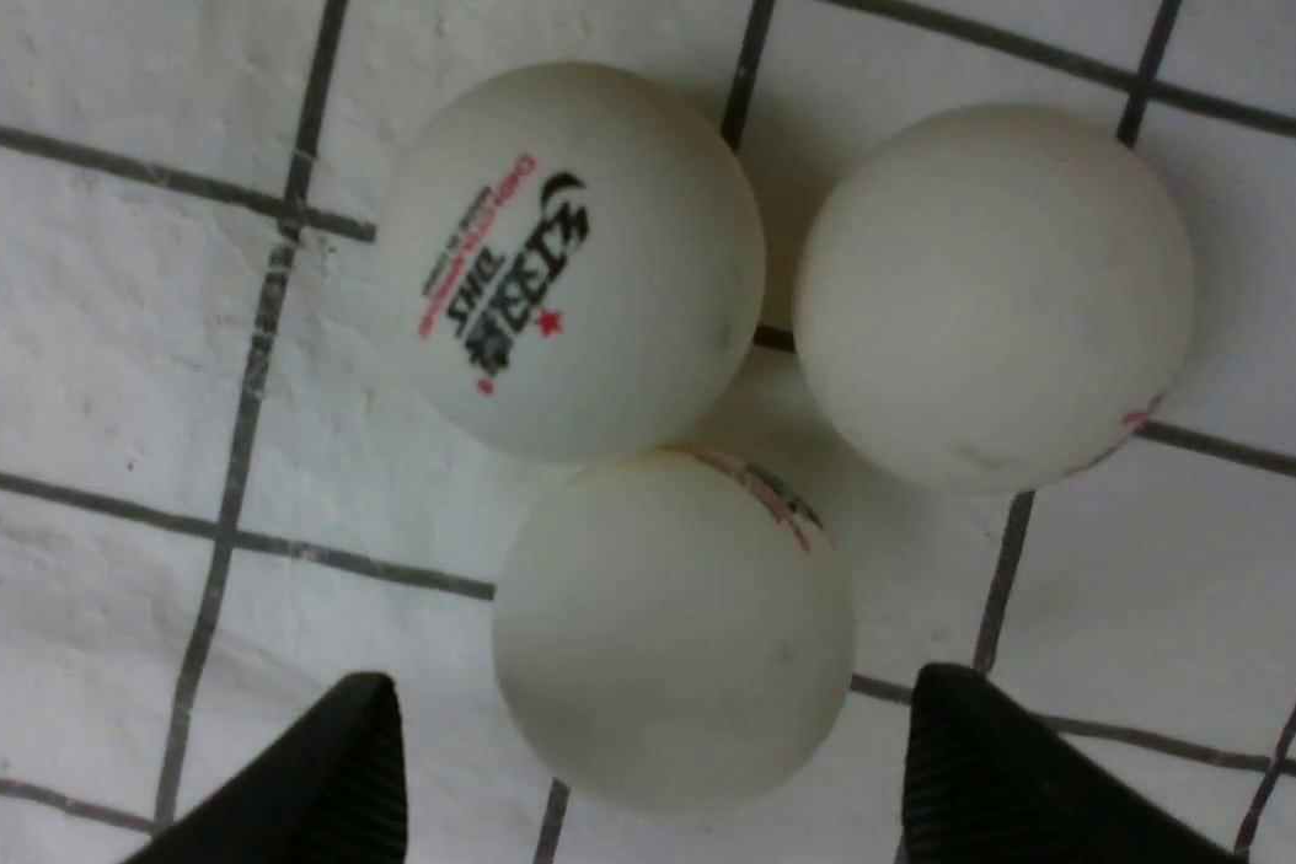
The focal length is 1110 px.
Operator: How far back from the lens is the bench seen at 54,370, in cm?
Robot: 13.3 cm
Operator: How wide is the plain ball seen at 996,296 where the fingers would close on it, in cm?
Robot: 3.8 cm
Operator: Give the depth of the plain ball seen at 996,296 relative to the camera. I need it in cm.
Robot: 10.2 cm
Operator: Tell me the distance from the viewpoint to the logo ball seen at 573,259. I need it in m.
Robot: 0.096 m
